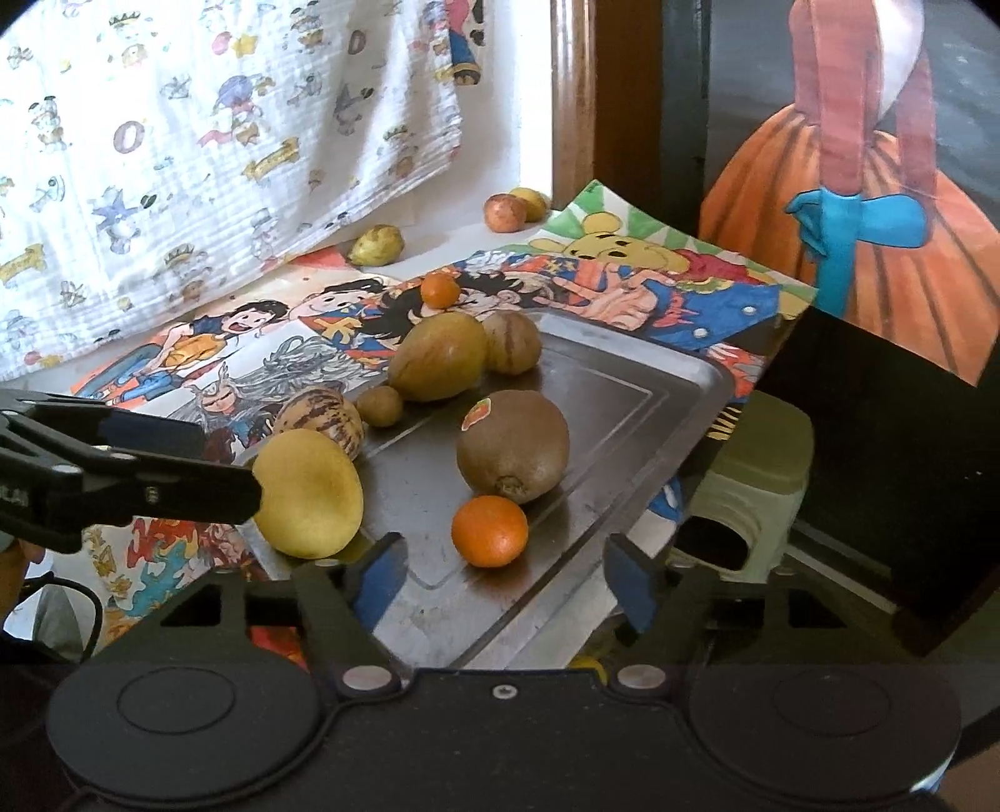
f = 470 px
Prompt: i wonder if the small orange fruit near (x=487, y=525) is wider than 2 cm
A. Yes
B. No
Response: A

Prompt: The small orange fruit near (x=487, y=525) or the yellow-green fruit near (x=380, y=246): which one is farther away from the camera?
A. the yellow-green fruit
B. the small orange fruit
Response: A

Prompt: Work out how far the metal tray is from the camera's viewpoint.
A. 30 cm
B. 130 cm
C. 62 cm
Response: A

